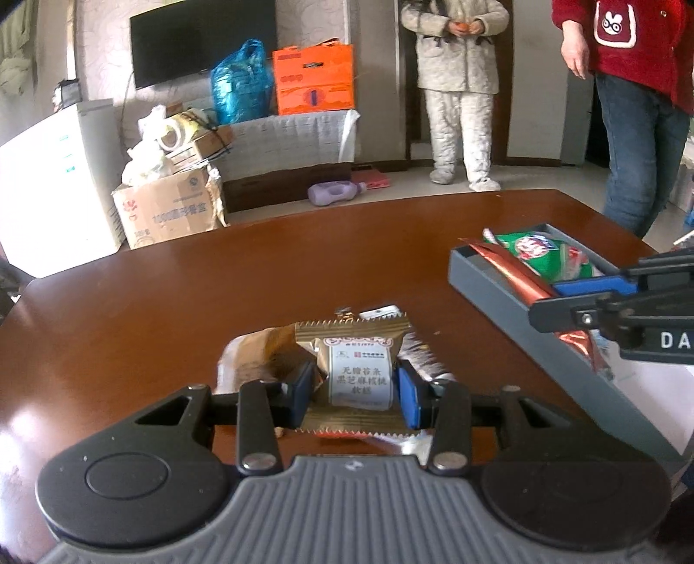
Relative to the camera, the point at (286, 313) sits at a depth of 32.1 centimeters.
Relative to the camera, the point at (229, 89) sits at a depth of 141.8 centimeters.
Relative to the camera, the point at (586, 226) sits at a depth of 47.7 centimeters.
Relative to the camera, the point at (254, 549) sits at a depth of 3.7 centimeters.
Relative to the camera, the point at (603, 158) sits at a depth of 312.0 centimeters.
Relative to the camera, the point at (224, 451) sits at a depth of 19.6 centimeters.
